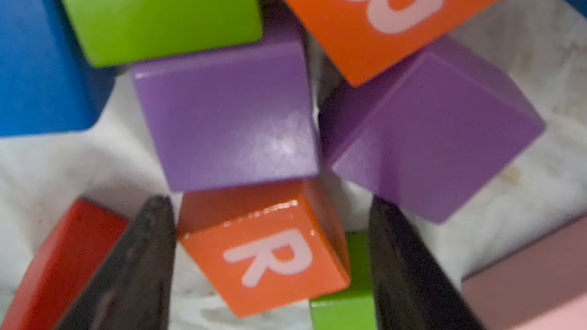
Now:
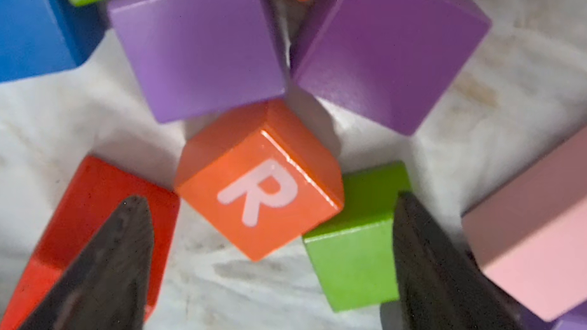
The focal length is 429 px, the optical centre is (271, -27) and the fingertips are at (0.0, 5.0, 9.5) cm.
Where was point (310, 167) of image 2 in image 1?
[328, 241]
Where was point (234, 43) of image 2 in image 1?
[270, 121]
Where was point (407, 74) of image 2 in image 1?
[449, 169]
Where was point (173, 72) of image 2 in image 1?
[196, 141]
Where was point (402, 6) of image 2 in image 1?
[461, 103]
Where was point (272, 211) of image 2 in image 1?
[277, 277]
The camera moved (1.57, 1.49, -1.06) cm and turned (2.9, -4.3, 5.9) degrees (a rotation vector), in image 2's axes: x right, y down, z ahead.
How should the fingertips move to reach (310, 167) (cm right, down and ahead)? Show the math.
Same point in image 1: (328, 241)
Lens distortion: small
Corrected for the turn = (328, 241) rotated by (-2.9, 4.3, -5.9) degrees = (394, 267)
Shift in y = 267 - 167 = 100 px
Pixels from centre = 267 - (-27) = 294 px
Depth = (focal length * move down - pixels from centre * move ahead) / shift = (429 * 1.49 - 294 * (-1.06)) / 100 = (639.21 - (-311.64)) / 100 = 950.85 / 100 = 9.5 cm
Right of the camera ≈ 0.9 cm
Down from the camera ≈ 4.0 cm
From the fingertips = (right, down, depth) - fingertips = (0.9, 4.0, 9.5) - (0.0, 5.0, 9.5) = (0.9, -1.0, 0.0) cm
Would the fingertips close on that exact spot? yes
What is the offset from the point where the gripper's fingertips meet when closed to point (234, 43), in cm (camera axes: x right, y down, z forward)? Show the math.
Same point in image 1: (270, 121)
Lens distortion: small
Corrected for the turn = (270, 121) rotated by (-2.9, 4.3, -5.9) degrees = (319, 144)
Shift in y = 144 - 43 = 101 px
Pixels from centre = 144 - (-27) = 171 px
Depth = (focal length * move down - pixels from centre * move ahead) / shift = (429 * 1.49 - 171 * (-1.06)) / 101 = (639.21 - (-181.26)) / 101 = 820.47 / 101 = 8.1 cm
Right of the camera = (x - centre x) * depth / focal length = (234 - 271) * 8.1 / 429 = -0.7 cm
Down from the camera = (y - centre y) * depth / focal length = (43 - (-27)) * 8.1 / 429 = 1.3 cm
From the fingertips = (right, down, depth) - fingertips = (-0.7, 1.3, 8.1) - (0.0, 5.0, 9.5) = (-0.7, -3.7, -1.4) cm
Would the fingertips close on that exact spot? no
